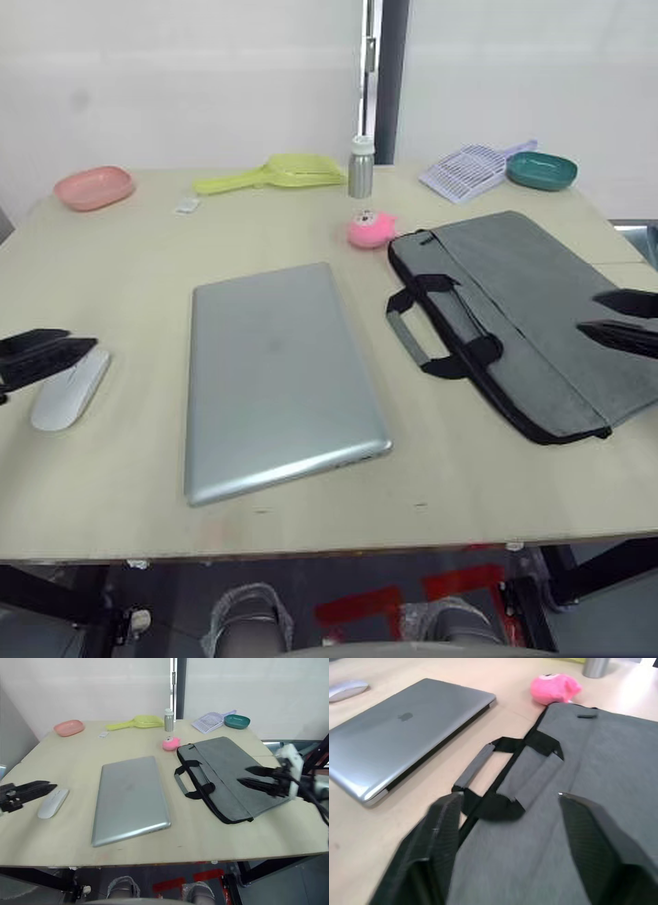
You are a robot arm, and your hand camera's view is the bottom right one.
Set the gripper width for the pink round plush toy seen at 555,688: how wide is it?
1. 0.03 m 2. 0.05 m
2.
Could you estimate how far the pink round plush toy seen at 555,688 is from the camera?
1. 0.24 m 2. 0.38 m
2.
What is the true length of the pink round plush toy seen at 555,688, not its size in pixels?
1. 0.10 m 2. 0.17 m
1.
